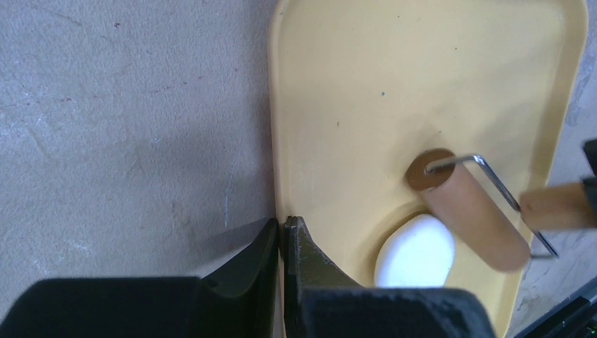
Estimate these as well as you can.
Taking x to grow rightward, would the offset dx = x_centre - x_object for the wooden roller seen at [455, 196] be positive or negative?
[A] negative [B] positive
[A] negative
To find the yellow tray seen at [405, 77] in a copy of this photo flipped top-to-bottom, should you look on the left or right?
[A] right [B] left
[A] right
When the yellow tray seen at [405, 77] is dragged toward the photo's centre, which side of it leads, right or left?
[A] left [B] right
[A] left
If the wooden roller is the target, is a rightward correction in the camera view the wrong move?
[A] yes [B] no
[B] no
